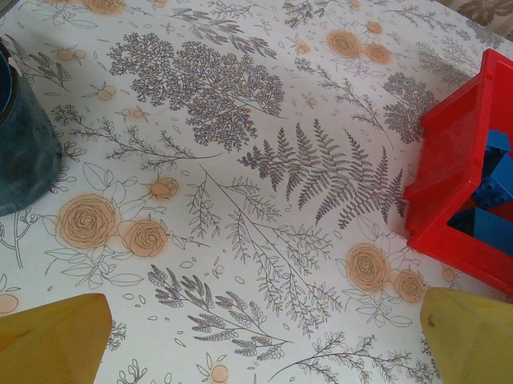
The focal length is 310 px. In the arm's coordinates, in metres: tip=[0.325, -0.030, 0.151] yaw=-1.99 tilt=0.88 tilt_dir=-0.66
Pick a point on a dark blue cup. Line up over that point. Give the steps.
Dark blue cup: at (30, 150)
Where the gripper would land: (210, 314)
Gap right in the image ≈ -0.111 m
Gap up in the image ≈ 0.085 m
Image right, in the arm's axes = (cos(yaw), sin(yaw)) = (cos(-1.99), sin(-1.99)) = (-0.407, -0.913)
Image up, in the arm's axes = (-sin(yaw), cos(yaw)) = (0.913, -0.407)
Move = gap right × image right + gap up × image up = -0.111 × (-0.407, -0.913) + 0.085 × (0.913, -0.407) = (0.123, 0.067) m
New position = tip + move = (0.325, -0.030) + (0.123, 0.067) = (0.448, 0.037) m
Length of the move = √(0.123² + 0.067²) = 0.140 m
Lined up before the move (within 0.02 m)? 0.140 ≥ 0.02, so no
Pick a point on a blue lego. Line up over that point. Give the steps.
Blue lego: at (492, 230)
Where the gripper would land: (210, 314)
Gap right in the image ≈ 0.227 m
Gap up in the image ≈ 0.064 m
Image right, in the arm's axes = (cos(yaw), sin(yaw)) = (cos(-1.99), sin(-1.99)) = (-0.407, -0.913)
Image up, in the arm's axes = (-sin(yaw), cos(yaw)) = (0.913, -0.407)
Move = gap right × image right + gap up × image up = 0.227 × (-0.407, -0.913) + 0.064 × (0.913, -0.407) = (-0.034, -0.233) m
New position = tip + move = (0.325, -0.030) + (-0.034, -0.233) = (0.291, -0.263) m
Length of the move = √((-0.034)² + (-0.233)²) = 0.235 m
Lined up before the move (within 0.02 m)? 0.235 ≥ 0.02, so no
